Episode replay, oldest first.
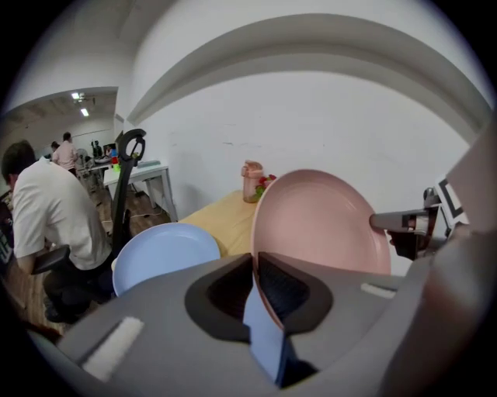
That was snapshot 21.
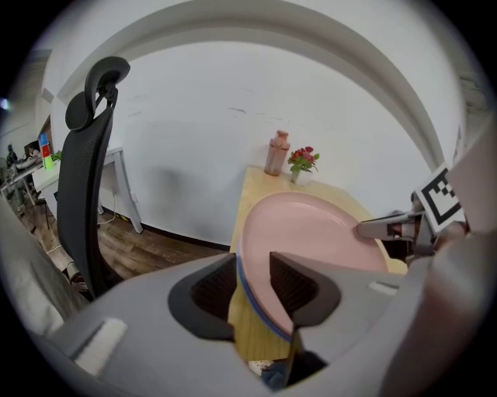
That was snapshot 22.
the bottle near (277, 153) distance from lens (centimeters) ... 43.4
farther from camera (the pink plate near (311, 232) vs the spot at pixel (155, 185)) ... spot at pixel (155, 185)
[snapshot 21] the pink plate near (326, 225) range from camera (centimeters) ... 17.0
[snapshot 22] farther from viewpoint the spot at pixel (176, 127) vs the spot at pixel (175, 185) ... spot at pixel (175, 185)
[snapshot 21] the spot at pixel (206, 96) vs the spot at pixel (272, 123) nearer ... spot at pixel (272, 123)
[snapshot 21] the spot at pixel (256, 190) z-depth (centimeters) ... 41.9
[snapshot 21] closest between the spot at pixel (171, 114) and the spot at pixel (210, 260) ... spot at pixel (210, 260)
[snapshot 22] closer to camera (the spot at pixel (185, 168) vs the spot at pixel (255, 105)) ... spot at pixel (255, 105)
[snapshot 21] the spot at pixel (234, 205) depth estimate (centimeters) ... 48.8
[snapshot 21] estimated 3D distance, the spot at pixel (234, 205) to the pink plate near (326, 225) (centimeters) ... 37.1
